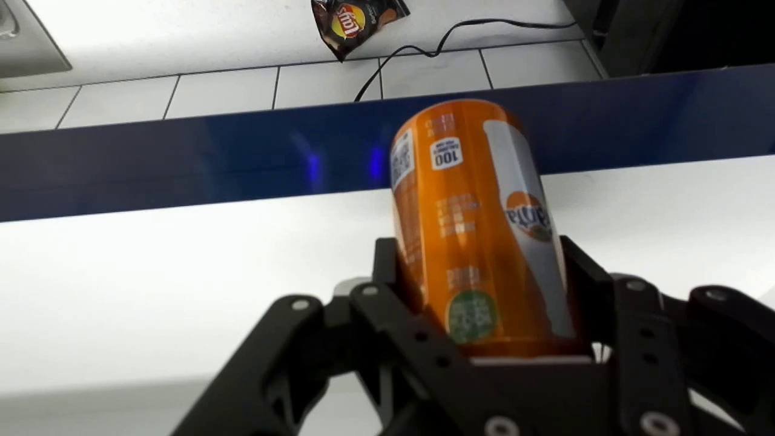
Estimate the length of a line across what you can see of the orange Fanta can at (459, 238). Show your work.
True size ≈ 5.0 cm
Edges: (399, 251), (550, 219)
Size in the image = √((550 - 399)² + (251 - 219)²) = 154 px
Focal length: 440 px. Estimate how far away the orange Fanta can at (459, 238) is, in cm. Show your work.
Depth = focal length · true size / size in the image = 440 · 5.0 / 154 = 14.3 cm
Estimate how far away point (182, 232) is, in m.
0.24
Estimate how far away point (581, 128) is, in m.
0.24
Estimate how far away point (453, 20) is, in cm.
84.9
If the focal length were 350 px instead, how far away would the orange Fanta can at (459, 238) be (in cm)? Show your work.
Depth = focal length · true size / size in the image = 350 · 5.0 / 154 = 11.4 cm
